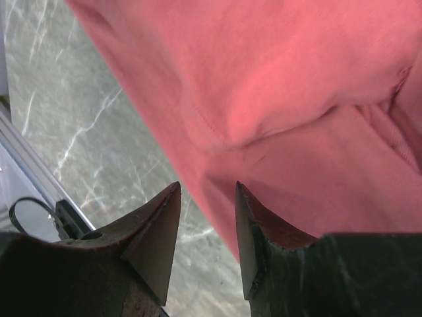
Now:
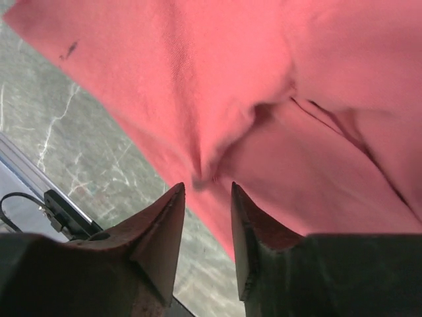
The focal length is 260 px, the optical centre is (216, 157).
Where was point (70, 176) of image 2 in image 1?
[86, 188]
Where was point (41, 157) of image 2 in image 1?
[59, 166]
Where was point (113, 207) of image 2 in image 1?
hidden
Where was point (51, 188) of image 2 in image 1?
[64, 198]
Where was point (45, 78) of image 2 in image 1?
[78, 90]
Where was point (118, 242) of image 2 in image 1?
on the gripper
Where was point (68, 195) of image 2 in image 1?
[81, 207]
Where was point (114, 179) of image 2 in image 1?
[133, 197]
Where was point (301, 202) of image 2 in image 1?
hidden
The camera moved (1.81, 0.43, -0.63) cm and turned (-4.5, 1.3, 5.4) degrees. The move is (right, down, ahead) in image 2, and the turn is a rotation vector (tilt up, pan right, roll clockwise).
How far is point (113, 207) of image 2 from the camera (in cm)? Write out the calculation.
Match in image 1: hidden, so can't triangulate
Estimated depth ≈ 27.8 cm
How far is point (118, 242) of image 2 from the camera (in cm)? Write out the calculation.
Match in image 1: it moves with the camera, so can't triangulate
Estimated depth ≈ 6.9 cm
